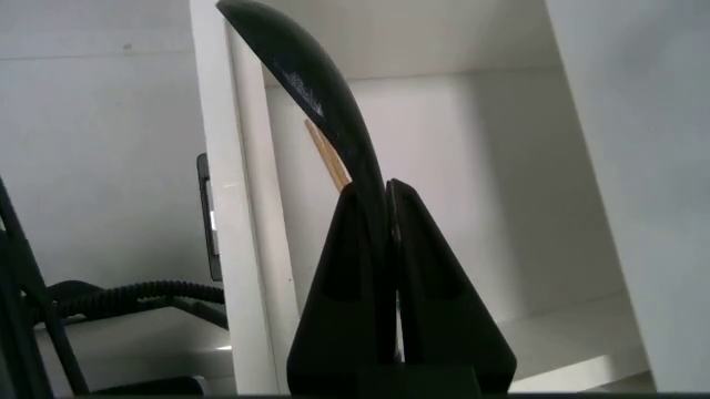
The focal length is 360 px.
- How far from the camera would you say the spot at (565,24) is? Reply in plain English.
- I'd estimate 21.9 centimetres.
- i need the depth for the open white drawer at (477,166)
Reply in plain English.
- It's about 38.5 centimetres away.
- Quick one: the spot at (638,238) nearer the lens than the spot at (463,93)? (yes/no)
- yes
- I'd like to know the distance between the spot at (638,238) and the open white drawer at (477,166). Reply in plain English.
- ~20.1 centimetres
- How far does the spot at (397,91) lie from the point of view of this shot? Reply in plain English.
- Somewhere near 38.8 centimetres.
- Give me the depth of the spot at (574,166). Reply in plain English.
- 39.4 centimetres, roughly.
- Find the distance between the spot at (236,120) and the camera. Reply in plain English.
- Somewhere near 19.5 centimetres.
